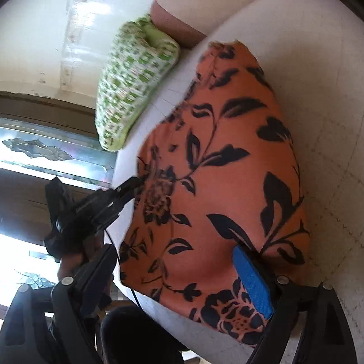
If you measured straight from pixel (86, 295) to pixel (123, 108) with a ruler, what would you get?

~60.3 centimetres

If you measured straight from pixel (115, 65) to pixel (168, 54) with a ruler, what would you get?

~19.3 centimetres

If you measured straight from pixel (86, 90) to pixel (89, 123) with a ruler, what would you get?

~27.2 centimetres

Determine whether pixel (115, 65) is located at a distance greater than 27 centimetres from the camera. Write 1 for yes and 0 for no.

1

does the camera sit more than 130 centimetres from pixel (123, 108)
Write 1 for yes and 0 for no.

0

How far does pixel (168, 54) lie from the point of view of this shot?

~42.1 centimetres

